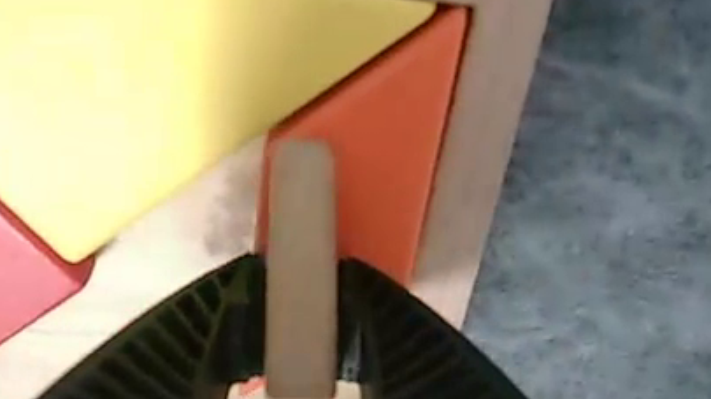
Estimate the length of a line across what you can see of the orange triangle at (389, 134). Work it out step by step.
Physical size ~ 2.2 cm
Edges: (297, 112), (442, 147)
Apparent size = sqrt((442 - 297)**2 + (147 - 112)**2) = 149 px
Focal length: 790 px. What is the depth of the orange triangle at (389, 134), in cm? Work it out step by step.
Depth = focal length * physical size / apparent size = 790 * 2.2 / 149 = 11.7 cm
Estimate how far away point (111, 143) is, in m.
0.12
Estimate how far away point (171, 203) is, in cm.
13.1
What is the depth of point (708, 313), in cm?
14.1
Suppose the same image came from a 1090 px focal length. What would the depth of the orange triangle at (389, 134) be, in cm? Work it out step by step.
Depth = focal length * physical size / apparent size = 1090 * 2.2 / 149 = 16.1 cm
